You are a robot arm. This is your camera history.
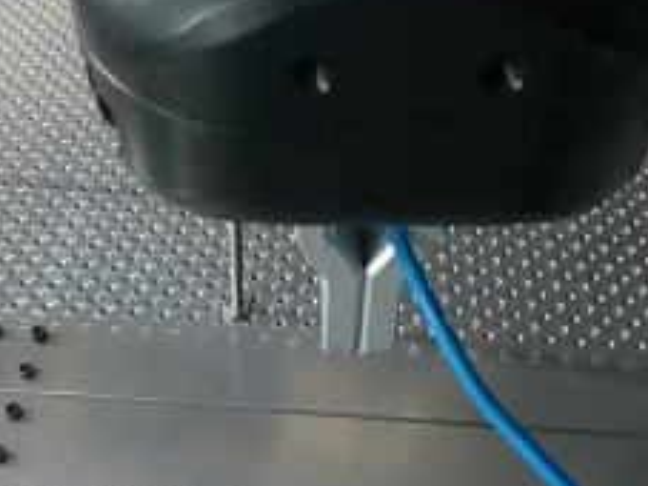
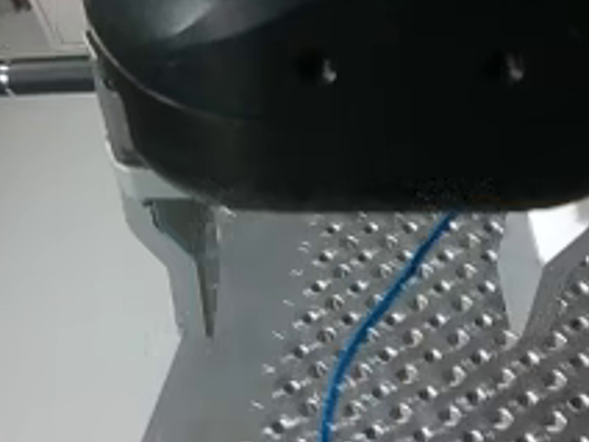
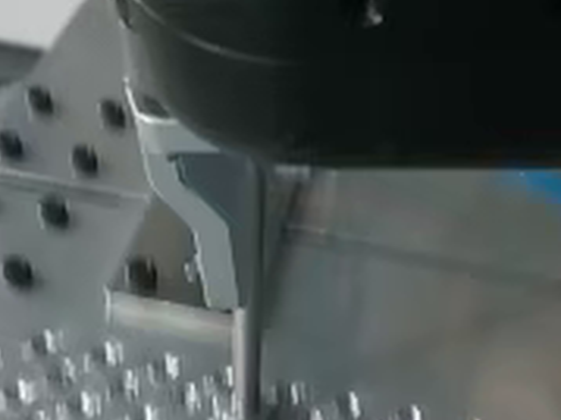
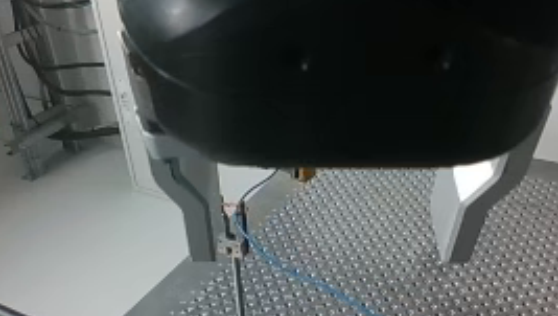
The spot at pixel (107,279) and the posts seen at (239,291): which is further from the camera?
The spot at pixel (107,279)

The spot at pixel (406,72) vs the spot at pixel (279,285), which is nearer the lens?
The spot at pixel (406,72)

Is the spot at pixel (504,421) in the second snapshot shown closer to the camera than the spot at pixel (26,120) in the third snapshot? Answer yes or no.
Yes

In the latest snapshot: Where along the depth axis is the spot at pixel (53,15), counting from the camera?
231.9 cm

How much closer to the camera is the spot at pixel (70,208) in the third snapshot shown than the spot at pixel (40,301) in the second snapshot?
117.3 cm

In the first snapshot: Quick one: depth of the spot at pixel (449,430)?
53.2 cm

